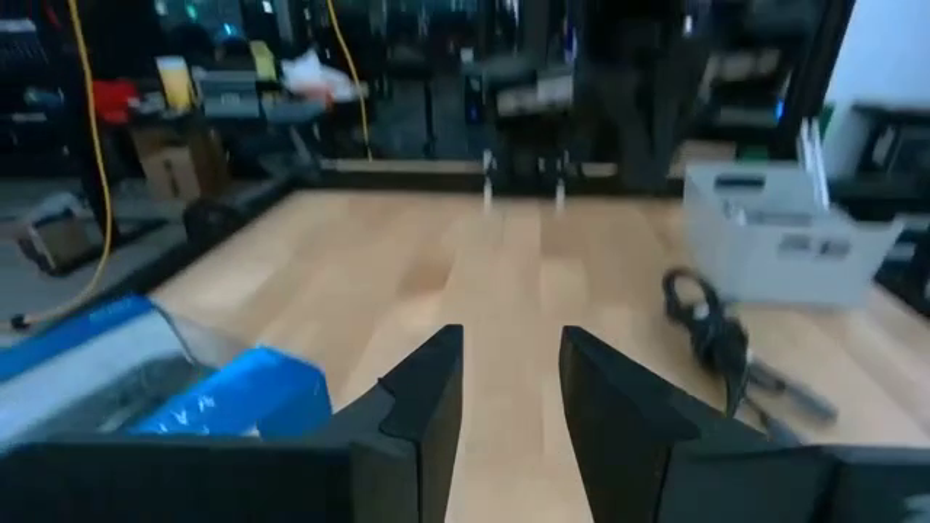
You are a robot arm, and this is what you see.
Q1. Estimate the distance between the camera and the bin @ (786, 238). [mm]
A1. 396 mm

Q2. How far is the bin @ (786, 238) laterally from where the fingertips are, in mm?
A2. right by 258 mm

